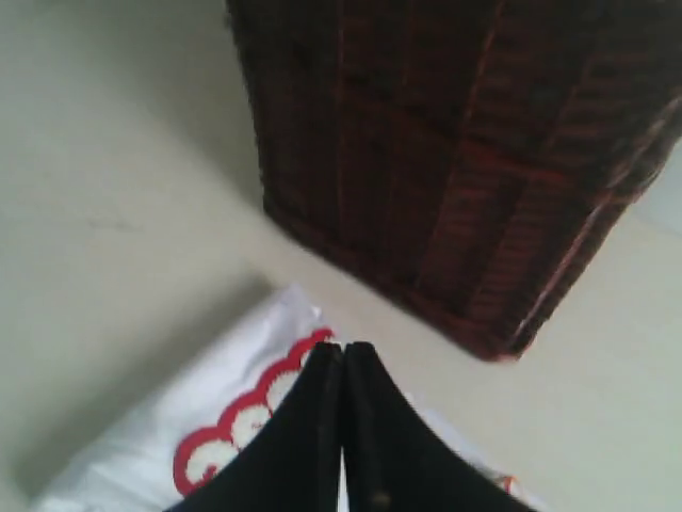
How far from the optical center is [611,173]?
28.0 cm

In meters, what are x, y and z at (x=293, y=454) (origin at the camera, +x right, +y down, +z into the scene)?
(-0.006, 0.030, 0.073)

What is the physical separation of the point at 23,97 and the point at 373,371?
703 millimetres

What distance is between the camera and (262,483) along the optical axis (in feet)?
0.216

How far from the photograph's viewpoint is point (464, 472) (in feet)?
0.230

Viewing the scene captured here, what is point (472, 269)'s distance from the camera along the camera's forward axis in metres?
0.386

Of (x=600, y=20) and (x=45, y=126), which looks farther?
(x=45, y=126)

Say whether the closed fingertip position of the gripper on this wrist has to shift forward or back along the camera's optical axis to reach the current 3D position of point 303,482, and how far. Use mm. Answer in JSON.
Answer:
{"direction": "back", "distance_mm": 54}

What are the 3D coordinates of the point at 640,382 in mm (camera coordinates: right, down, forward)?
(256, 123, 446)

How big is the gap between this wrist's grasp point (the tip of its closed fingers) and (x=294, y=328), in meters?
0.340

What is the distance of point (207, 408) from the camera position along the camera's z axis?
409 mm

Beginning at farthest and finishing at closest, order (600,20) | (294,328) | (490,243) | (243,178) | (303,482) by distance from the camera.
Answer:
(243,178), (294,328), (490,243), (600,20), (303,482)

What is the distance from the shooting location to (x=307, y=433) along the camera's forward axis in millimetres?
79

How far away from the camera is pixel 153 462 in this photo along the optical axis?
1.296 ft

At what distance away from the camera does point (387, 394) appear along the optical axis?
92 millimetres

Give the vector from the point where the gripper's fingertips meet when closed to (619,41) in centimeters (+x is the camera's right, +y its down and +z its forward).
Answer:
(11.2, -11.2, 9.2)

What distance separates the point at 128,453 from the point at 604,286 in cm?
43.9

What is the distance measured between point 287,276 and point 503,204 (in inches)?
9.41

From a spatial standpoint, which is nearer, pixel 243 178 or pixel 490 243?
pixel 490 243

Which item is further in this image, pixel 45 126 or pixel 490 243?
pixel 45 126

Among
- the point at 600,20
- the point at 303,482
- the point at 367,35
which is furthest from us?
the point at 367,35

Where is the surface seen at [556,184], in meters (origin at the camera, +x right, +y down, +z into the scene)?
(0.123, -0.029, 0.296)

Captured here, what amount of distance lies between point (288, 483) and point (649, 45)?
22.2 cm

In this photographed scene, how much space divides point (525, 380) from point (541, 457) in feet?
0.202

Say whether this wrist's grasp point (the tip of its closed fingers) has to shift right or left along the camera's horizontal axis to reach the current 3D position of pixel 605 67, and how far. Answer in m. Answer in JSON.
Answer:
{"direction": "right", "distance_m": 0.112}

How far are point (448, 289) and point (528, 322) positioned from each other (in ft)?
0.212

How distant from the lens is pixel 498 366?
452 millimetres
